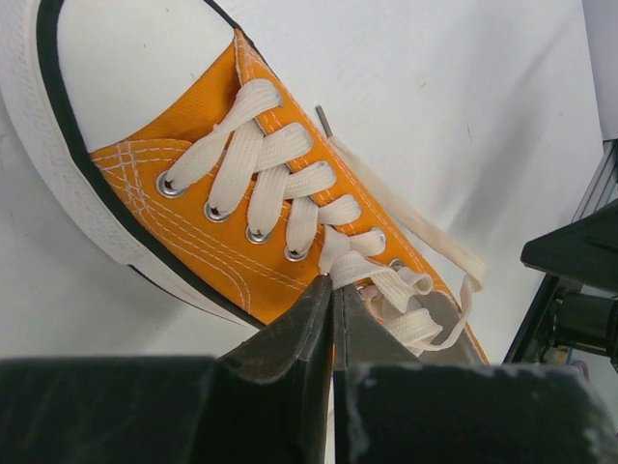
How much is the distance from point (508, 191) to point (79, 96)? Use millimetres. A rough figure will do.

345mm

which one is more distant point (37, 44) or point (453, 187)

point (453, 187)

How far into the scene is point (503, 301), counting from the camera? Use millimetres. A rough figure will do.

374mm

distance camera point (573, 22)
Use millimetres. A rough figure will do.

440mm

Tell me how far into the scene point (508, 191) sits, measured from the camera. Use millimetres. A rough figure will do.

364mm

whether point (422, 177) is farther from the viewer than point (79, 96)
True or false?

true

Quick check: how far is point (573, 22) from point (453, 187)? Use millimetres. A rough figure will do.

305mm

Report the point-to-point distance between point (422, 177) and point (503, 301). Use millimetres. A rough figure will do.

172mm

